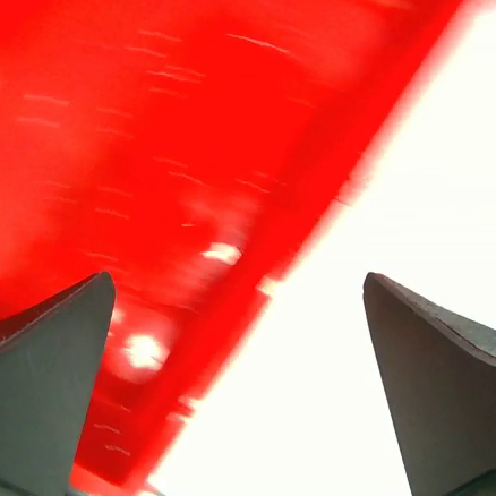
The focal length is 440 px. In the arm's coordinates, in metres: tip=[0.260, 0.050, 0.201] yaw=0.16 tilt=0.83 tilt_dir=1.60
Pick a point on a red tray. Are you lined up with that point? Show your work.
Red tray: at (154, 119)
Where the gripper would land if lowered vertically: (190, 242)
Error right in the picture: about -0.026 m
Error up in the picture: about 0.090 m
Picture right, in the arm's axes = (cos(yaw), sin(yaw)) = (cos(0.16), sin(0.16)) = (0.987, 0.159)
Picture up, in the arm's axes = (-sin(yaw), cos(yaw)) = (-0.159, 0.987)
Move = error right * picture right + error up * picture up = -0.026 * (0.987, 0.159) + 0.090 * (-0.159, 0.987) = (-0.040, 0.085) m
Goal = tip + move = (0.260, 0.050) + (-0.040, 0.085) = (0.220, 0.135) m
Length of the move = sqrt((-0.040)^2 + 0.085^2) = 0.094 m
Lined up (within 0.02 m)? 0.094 >= 0.02, so no
